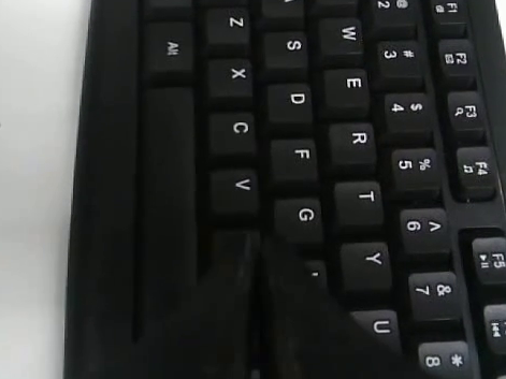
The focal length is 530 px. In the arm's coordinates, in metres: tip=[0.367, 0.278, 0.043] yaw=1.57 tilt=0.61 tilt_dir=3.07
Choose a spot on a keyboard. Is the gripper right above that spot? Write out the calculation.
Keyboard: pixel (298, 82)
Where the gripper would land: (247, 297)
Gap right in the image ≈ 0.016 m
Gap up in the image ≈ 0.070 m
Image right, in the arm's axes = (cos(yaw), sin(yaw)) = (cos(1.57), sin(1.57)) = (0.001, 1.000)
Image up, in the arm's axes = (-sin(yaw), cos(yaw)) = (-1.000, 0.001)
Move = gap right · image right + gap up · image up = 0.016 · (0.001, 1.000) + 0.070 · (-1.000, 0.001) = (-0.070, 0.016) m
New position = tip + move = (0.367, 0.278) + (-0.070, 0.016) = (0.297, 0.294) m
Distance to move = √((-0.070)² + 0.016²) = 0.072 m
Lined up (within 0.02 m)? 0.072 ≥ 0.02, so no
